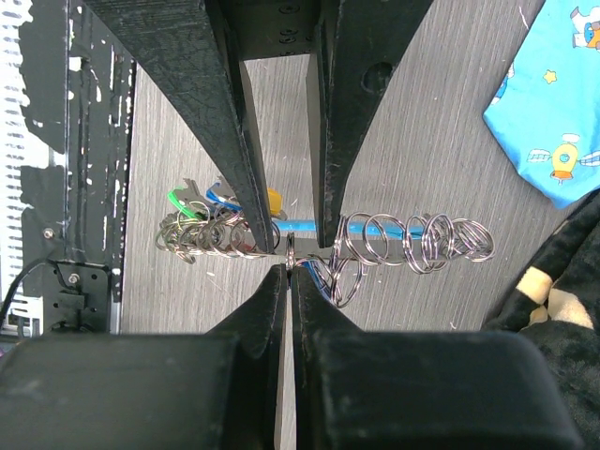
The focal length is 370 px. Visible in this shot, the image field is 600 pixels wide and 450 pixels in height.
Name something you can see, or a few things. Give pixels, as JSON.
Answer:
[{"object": "keyring", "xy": [412, 246]}]

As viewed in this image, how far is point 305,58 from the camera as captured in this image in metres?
0.365

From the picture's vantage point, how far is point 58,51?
350 mm

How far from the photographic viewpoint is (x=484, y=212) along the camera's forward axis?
0.416 metres

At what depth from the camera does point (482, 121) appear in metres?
0.391

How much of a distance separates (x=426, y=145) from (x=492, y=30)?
129 millimetres

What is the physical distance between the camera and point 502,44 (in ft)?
1.222

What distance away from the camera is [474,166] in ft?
1.320

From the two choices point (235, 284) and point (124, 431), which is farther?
point (235, 284)

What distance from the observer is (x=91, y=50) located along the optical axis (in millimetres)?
352

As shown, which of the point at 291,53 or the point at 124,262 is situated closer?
the point at 291,53

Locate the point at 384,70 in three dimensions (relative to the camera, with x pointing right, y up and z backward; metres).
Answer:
(0.023, 0.040, -0.093)

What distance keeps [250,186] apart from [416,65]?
0.323 metres

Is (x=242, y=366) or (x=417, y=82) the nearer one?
(x=242, y=366)

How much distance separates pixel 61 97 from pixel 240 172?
0.341m

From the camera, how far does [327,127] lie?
10.9 centimetres

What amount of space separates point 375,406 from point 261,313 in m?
0.065

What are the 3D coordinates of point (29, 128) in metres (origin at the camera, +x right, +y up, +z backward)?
(-0.266, 0.101, -0.365)
